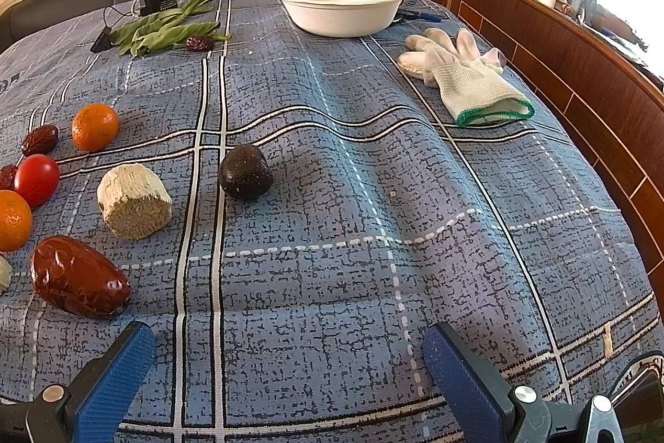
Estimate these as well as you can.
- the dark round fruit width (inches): 0.9
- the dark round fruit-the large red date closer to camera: large red date
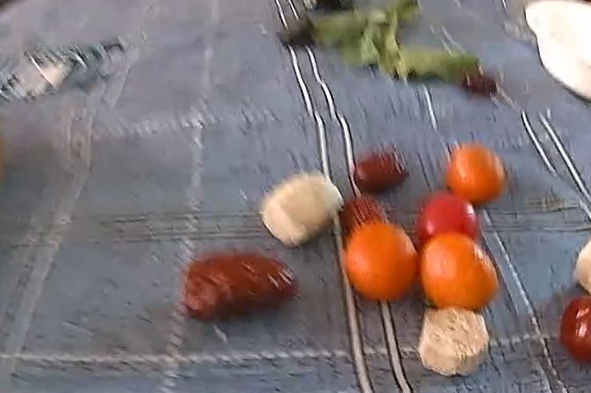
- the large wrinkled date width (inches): 1.0
